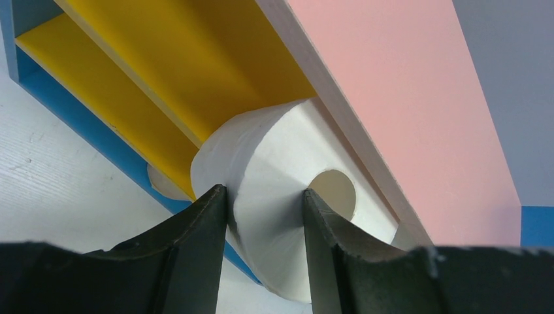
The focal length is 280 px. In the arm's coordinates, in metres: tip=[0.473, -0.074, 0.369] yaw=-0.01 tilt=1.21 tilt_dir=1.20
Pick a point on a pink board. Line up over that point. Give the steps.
Pink board: at (379, 50)
Where the gripper would land: (265, 192)
Offset right in the image ≈ 0.028 m
Offset up in the image ≈ 0.070 m
Image right, in the arm's axes = (cos(yaw), sin(yaw)) = (cos(-0.01), sin(-0.01)) = (1.000, -0.010)
Image up, in the arm's axes = (-sin(yaw), cos(yaw)) = (0.010, 1.000)
Move = offset right * image right + offset up * image up = 0.028 * (1.000, -0.010) + 0.070 * (0.010, 1.000) = (0.029, 0.070) m
Goal = tip + move = (0.473, -0.074) + (0.029, 0.070) = (0.502, -0.004) m
Distance to move = sqrt(0.029^2 + 0.070^2) = 0.076 m
Lined up before moving (within 0.02 m)? 0.076 >= 0.02, so no
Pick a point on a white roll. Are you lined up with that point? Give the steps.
White roll: at (274, 153)
Where the gripper would land: (265, 192)
Offset right in the image ≈ -0.011 m (measured parallel to the ground, though from here the point appears right of the landing spot)
Offset up in the image ≈ 0.017 m
Image right, in the arm's axes = (cos(yaw), sin(yaw)) = (cos(-0.01), sin(-0.01)) = (1.000, -0.010)
Image up, in the arm's axes = (-sin(yaw), cos(yaw)) = (0.010, 1.000)
Move = offset right * image right + offset up * image up = -0.011 * (1.000, -0.010) + 0.017 * (0.010, 1.000) = (-0.011, 0.017) m
Goal = tip + move = (0.473, -0.074) + (-0.011, 0.017) = (0.462, -0.057) m
Distance to move = sqrt((-0.011)^2 + 0.017^2) = 0.02025 m
Lined up (within 0.02 m)? 0.02025 >= 0.02, so no
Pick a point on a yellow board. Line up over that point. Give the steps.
Yellow board: at (56, 42)
Where the gripper would land: (265, 192)
Offset right in the image ≈ -0.089 m
Offset up in the image ≈ 0.148 m
Image right, in the arm's axes = (cos(yaw), sin(yaw)) = (cos(-0.01), sin(-0.01)) = (1.000, -0.010)
Image up, in the arm's axes = (-sin(yaw), cos(yaw)) = (0.010, 1.000)
Move = offset right * image right + offset up * image up = -0.089 * (1.000, -0.010) + 0.148 * (0.010, 1.000) = (-0.088, 0.149) m
Goal = tip + move = (0.473, -0.074) + (-0.088, 0.149) = (0.385, 0.075) m
Distance to move = sqrt((-0.088)^2 + 0.149^2) = 0.173 m
Lined up before moving (within 0.02 m)? 0.173 >= 0.02, so no
